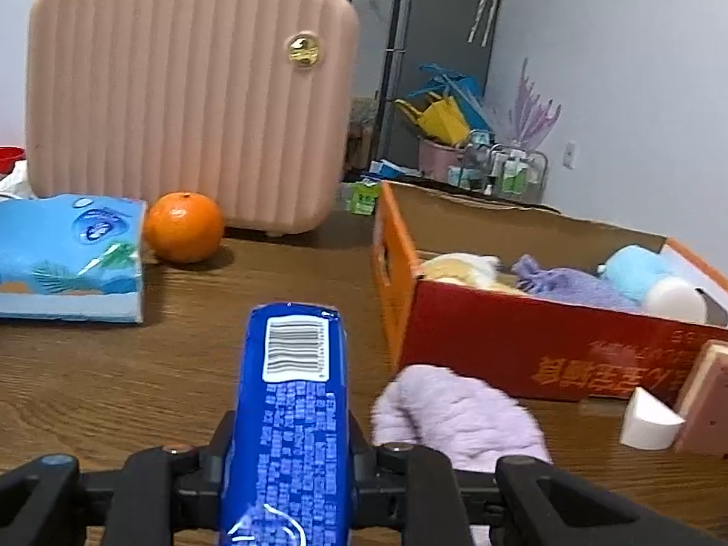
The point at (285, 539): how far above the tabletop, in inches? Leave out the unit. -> 4.1
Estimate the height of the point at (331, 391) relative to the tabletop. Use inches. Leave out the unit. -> 4.5
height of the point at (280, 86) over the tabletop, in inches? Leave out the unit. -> 5.7
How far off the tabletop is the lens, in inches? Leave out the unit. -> 7.2
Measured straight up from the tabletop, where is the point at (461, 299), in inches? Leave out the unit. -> 2.5
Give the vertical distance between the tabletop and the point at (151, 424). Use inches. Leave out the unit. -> 0.0
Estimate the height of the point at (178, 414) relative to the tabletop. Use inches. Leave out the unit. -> 0.0
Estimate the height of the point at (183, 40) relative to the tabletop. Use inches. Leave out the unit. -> 7.0
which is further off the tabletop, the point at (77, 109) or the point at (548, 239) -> point at (77, 109)
